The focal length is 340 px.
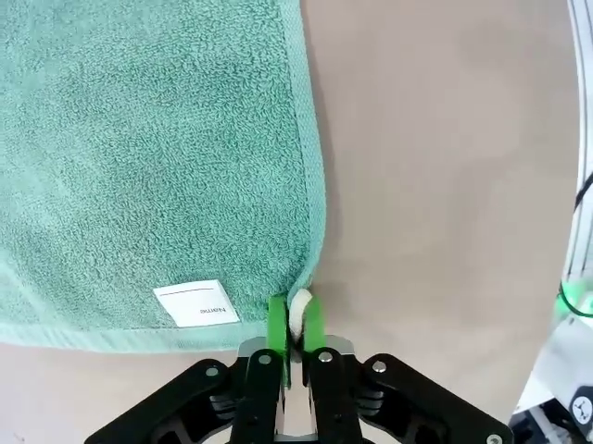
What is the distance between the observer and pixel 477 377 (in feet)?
0.601

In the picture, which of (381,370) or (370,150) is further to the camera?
(370,150)

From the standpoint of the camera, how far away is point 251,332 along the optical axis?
0.162 metres

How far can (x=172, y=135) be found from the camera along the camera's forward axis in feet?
0.422

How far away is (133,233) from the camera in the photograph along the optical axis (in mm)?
142

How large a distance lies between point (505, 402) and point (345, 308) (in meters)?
0.172

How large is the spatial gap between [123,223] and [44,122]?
65 mm

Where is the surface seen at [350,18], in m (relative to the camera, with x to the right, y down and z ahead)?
(0.022, -0.084, 0.115)

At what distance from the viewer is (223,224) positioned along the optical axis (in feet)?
0.469

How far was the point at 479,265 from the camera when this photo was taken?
0.504 feet

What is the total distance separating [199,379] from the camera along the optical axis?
9.3 centimetres

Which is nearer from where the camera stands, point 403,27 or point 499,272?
point 403,27

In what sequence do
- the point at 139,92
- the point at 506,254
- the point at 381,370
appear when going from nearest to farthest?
1. the point at 381,370
2. the point at 139,92
3. the point at 506,254

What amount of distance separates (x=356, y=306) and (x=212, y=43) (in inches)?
5.29

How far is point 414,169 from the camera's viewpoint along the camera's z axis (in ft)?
0.448

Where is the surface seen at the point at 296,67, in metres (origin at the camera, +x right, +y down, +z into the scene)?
(0.001, -0.063, 0.121)

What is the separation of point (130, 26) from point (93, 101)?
3.7 cm

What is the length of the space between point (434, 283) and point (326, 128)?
9.2 centimetres

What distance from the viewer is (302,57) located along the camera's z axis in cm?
12.0

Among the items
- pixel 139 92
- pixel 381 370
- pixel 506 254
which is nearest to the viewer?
pixel 381 370

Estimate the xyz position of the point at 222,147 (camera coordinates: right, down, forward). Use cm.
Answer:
(-2.9, -3.2, 13.0)

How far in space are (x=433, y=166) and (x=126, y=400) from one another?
0.226m

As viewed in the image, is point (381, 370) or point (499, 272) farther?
point (499, 272)
